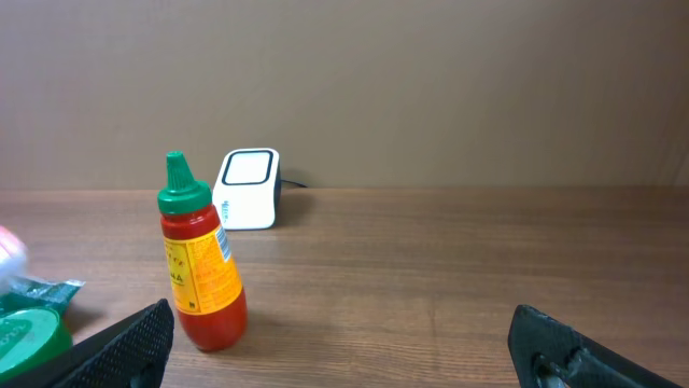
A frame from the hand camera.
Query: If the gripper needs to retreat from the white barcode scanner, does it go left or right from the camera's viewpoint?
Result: Right.
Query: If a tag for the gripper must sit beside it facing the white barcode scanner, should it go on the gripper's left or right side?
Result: Left.
